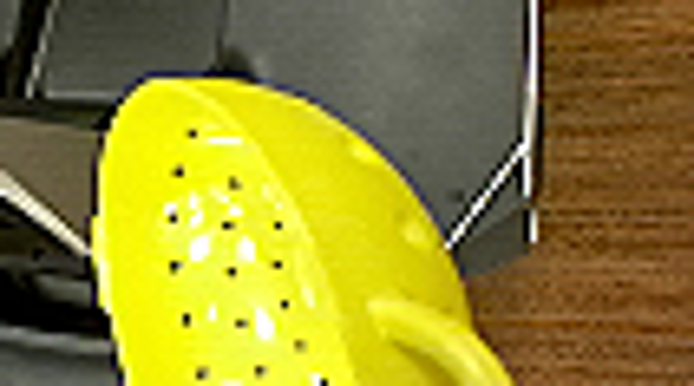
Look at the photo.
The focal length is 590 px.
For the handle at (468,363) and the spot at pixel (337,81), which is farther from the camera? The spot at pixel (337,81)
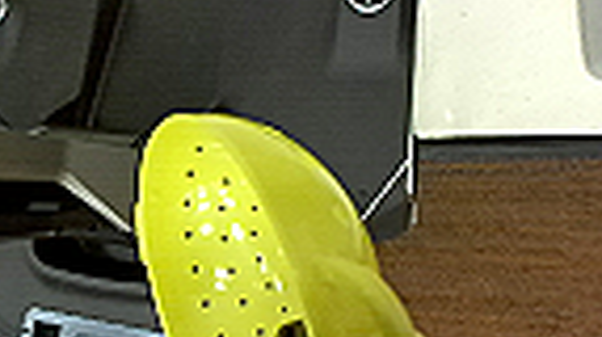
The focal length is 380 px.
For the spot at pixel (477,149) and the yellow bowl at (246,250), which is farther from the camera? The spot at pixel (477,149)
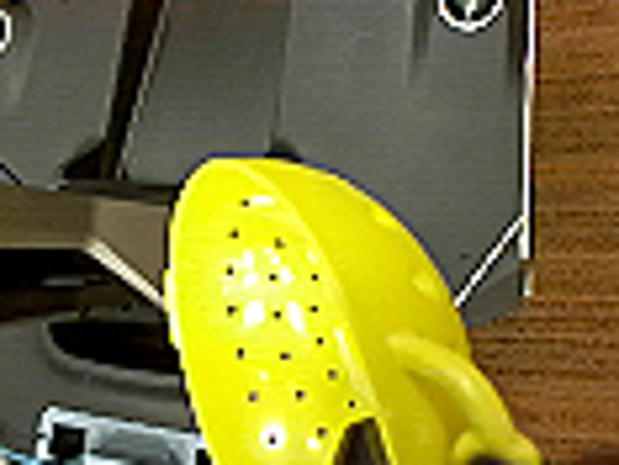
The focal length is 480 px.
For the spot at pixel (484,240) and the yellow bowl at (288,330), which is farther from the camera? The spot at pixel (484,240)
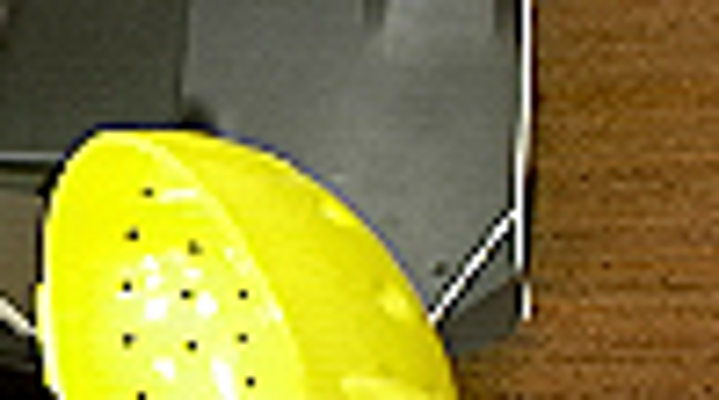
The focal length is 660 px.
For the spot at pixel (432,47) and the yellow bowl at (214,360), which is farther from the camera? The spot at pixel (432,47)
